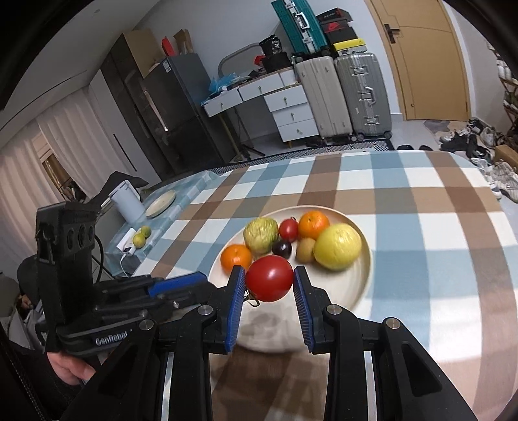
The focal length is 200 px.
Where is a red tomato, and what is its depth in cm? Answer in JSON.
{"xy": [268, 279], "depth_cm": 11.9}
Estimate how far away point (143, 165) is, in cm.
308.6
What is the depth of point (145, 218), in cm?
106.7
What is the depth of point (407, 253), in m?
0.223
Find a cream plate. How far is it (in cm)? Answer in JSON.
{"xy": [166, 199], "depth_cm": 105.6}
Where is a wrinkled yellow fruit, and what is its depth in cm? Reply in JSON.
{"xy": [337, 247], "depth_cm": 22.2}
